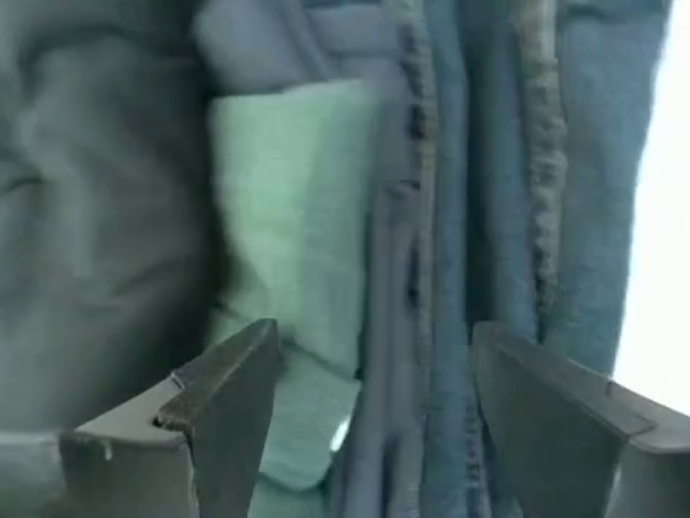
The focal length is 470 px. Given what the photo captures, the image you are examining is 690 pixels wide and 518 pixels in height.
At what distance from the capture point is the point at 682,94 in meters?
0.172

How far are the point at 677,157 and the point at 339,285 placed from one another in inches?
5.52

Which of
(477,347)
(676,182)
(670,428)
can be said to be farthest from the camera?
(676,182)

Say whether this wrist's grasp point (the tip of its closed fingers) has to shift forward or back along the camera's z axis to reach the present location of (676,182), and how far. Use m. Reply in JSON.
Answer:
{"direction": "forward", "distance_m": 0.062}

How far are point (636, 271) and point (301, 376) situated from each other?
0.446 ft

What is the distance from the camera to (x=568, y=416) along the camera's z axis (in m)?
0.071

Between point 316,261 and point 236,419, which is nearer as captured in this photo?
point 236,419

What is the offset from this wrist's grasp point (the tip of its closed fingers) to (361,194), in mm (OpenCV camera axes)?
(-3, -35, 10)

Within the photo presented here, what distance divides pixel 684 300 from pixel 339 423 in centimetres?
13.5

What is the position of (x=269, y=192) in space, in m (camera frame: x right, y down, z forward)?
(-0.019, -0.017, 0.117)

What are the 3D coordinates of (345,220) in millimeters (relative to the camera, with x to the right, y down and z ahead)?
(0, -10, 118)

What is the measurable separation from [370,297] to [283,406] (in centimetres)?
3.6

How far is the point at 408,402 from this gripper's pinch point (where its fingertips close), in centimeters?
3.0

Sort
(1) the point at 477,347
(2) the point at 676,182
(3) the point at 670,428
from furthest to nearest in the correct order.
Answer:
1. (2) the point at 676,182
2. (1) the point at 477,347
3. (3) the point at 670,428

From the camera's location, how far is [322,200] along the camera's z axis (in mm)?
115

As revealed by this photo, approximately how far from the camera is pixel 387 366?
0.416ft

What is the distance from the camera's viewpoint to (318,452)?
0.116 m

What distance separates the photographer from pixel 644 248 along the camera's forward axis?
17.6 centimetres

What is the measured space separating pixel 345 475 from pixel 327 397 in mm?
23

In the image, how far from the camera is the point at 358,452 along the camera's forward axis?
123 mm

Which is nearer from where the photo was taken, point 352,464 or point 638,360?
point 352,464

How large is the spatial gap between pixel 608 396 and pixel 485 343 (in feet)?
0.100

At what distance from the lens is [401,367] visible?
0.128 m

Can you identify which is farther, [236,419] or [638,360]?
[638,360]

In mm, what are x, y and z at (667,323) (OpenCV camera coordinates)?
(116, 23, 170)

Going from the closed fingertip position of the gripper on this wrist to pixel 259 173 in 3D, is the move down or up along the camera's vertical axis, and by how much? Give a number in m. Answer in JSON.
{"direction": "up", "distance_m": 0.041}

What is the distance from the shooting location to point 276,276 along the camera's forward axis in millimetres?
117
